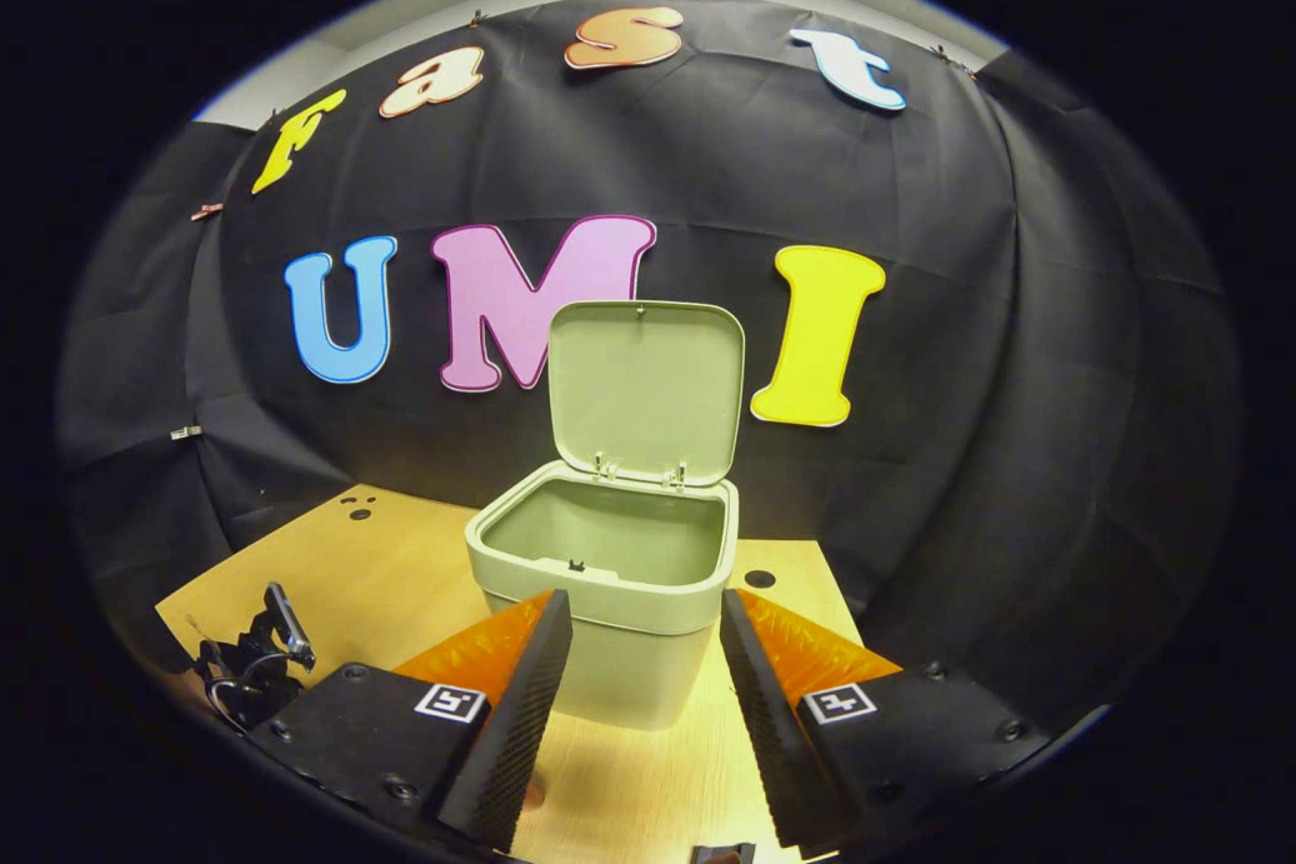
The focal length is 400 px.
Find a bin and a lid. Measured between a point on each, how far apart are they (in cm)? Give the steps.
Bin: at (596, 589), depth ≈ 23.0 cm
Lid: at (646, 389), depth ≈ 37.8 cm
Gap across the image ≈ 15.8 cm
Depth gap = 37.8 − 23.0 = 14.8 cm
Distance = √(gap across the image² + depth gap²) = √(15.8² + 14.8²) = 21.6 cm
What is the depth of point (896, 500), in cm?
61.2
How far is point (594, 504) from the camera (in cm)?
44.6
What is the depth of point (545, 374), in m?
0.584
